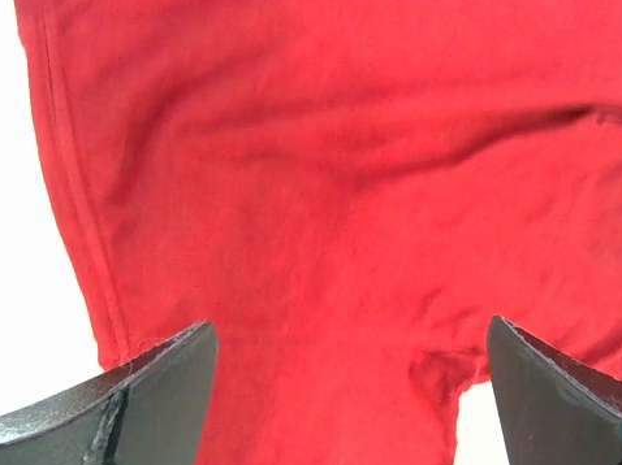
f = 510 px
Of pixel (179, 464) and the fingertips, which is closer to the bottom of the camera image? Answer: Pixel (179, 464)
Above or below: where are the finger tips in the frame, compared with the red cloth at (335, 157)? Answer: Below
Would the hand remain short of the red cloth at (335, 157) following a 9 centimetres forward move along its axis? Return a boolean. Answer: True
